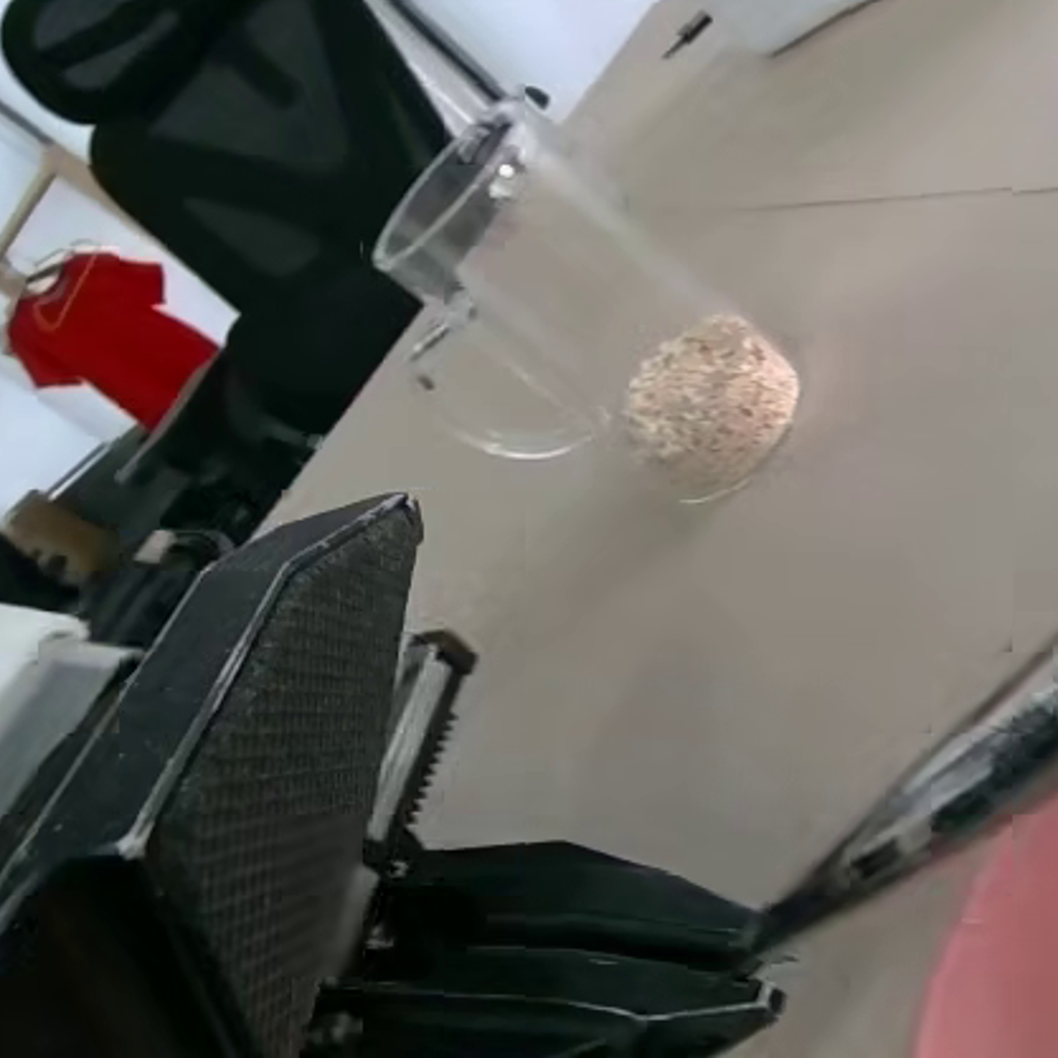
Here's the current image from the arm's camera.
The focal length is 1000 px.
Could you tell me the width of the oatmeal at (709, 391), in centimeters? 5.1cm
Find the depth of the spoon at (1046, 704). Report lengths in centimeters. 7.8cm
Guess how far the oatmeal at (709, 391) is from the lens. Report lengths in centimeters. 29.8cm
